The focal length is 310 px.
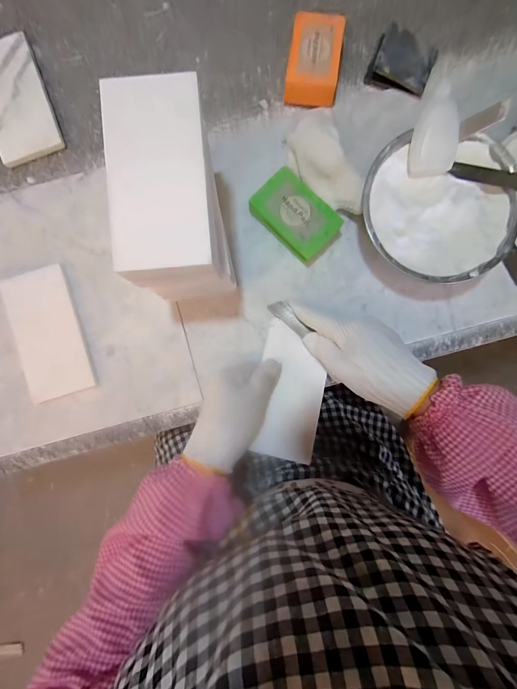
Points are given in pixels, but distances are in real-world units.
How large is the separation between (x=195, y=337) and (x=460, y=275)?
29.7 cm

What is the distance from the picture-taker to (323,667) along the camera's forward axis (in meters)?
0.134

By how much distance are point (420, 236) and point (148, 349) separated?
329 millimetres

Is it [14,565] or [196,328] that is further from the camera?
[14,565]

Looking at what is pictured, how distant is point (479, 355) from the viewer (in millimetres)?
1201

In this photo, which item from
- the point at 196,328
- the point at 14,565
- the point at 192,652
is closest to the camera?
the point at 192,652

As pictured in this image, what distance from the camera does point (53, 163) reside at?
38.9 centimetres

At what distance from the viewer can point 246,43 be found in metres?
0.401

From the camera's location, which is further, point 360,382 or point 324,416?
point 324,416

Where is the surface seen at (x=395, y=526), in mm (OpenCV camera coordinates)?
(93, 123, 212)

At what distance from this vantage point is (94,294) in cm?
37.0

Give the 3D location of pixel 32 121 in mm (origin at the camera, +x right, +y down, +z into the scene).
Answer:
(-277, -273, 383)

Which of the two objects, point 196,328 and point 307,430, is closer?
point 307,430

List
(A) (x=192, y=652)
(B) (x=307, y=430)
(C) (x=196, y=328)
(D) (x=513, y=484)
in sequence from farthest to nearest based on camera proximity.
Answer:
(C) (x=196, y=328) > (B) (x=307, y=430) > (D) (x=513, y=484) > (A) (x=192, y=652)

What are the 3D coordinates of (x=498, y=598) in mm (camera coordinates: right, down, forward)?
(127, 135, 166)

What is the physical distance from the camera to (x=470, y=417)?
25.0 cm

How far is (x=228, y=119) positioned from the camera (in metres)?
0.392

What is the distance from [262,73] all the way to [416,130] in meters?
0.212

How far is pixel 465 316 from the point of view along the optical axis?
0.378 metres

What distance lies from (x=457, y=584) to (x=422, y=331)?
270 mm

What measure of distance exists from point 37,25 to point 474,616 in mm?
717

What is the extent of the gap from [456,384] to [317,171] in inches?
10.45

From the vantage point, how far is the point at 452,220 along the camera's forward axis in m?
0.336
